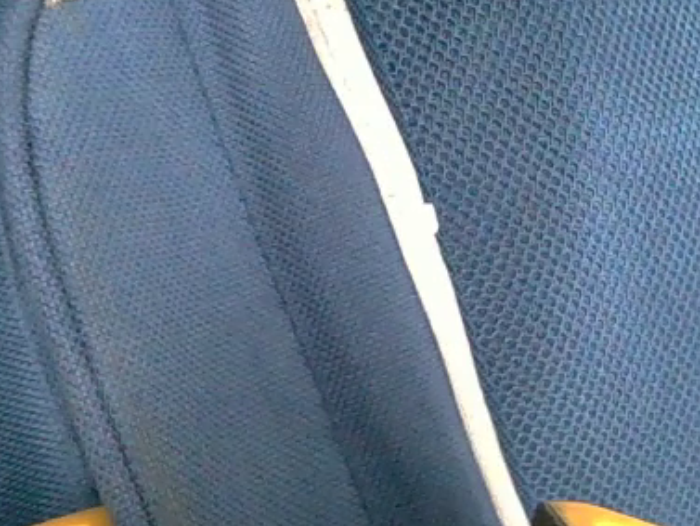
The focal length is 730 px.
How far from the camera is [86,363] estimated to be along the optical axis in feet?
0.261

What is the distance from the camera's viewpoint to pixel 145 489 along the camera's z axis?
0.080m

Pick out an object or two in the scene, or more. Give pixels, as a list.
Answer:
- bag (290, 447)

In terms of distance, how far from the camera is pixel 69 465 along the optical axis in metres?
0.092

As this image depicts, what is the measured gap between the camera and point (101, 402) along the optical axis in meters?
0.080

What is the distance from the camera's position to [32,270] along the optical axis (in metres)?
0.079
